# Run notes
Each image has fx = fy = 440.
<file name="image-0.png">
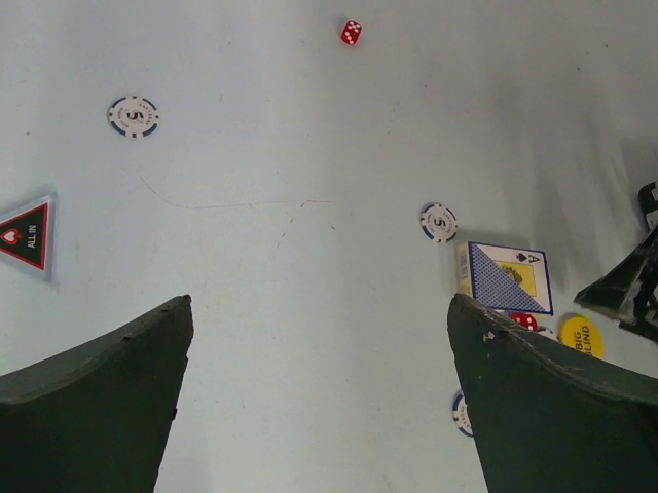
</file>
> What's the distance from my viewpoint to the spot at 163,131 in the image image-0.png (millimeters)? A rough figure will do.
383 mm
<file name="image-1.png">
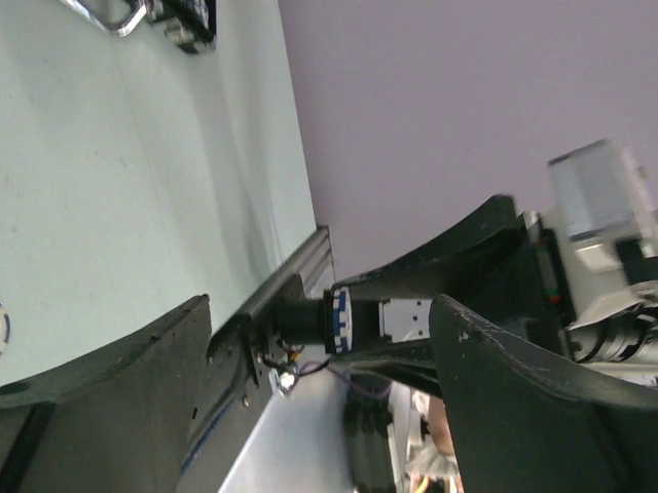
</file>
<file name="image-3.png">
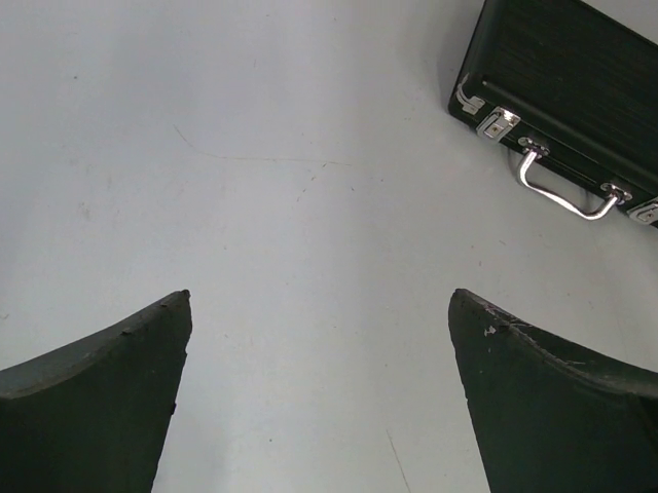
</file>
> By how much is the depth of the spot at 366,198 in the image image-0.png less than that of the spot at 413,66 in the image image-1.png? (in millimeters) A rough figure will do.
310 mm
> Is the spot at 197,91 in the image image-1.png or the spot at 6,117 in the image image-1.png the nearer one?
the spot at 6,117 in the image image-1.png
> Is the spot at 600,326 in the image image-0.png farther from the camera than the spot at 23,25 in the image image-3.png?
yes
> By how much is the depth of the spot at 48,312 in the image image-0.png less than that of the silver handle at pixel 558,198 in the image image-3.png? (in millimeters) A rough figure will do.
157 mm
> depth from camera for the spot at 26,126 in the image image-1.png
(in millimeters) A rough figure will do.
261 mm
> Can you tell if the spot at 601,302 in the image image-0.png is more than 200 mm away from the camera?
yes
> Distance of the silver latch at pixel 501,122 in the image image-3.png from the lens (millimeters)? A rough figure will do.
450 mm
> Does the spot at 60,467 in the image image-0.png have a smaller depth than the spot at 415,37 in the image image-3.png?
yes
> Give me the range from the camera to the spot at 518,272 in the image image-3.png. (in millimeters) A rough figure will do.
436 mm
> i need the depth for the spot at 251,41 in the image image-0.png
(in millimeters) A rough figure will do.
440 mm
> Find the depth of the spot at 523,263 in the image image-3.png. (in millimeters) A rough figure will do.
441 mm
